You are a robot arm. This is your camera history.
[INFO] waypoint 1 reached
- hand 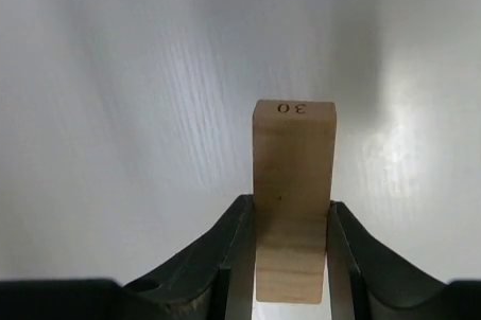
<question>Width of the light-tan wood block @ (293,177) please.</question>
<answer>23 mm.</answer>
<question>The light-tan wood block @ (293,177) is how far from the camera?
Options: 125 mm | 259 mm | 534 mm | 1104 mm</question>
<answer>125 mm</answer>
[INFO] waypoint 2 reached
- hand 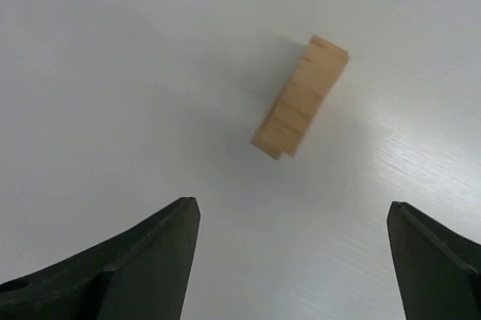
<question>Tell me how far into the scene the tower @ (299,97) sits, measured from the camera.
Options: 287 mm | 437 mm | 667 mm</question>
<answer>287 mm</answer>
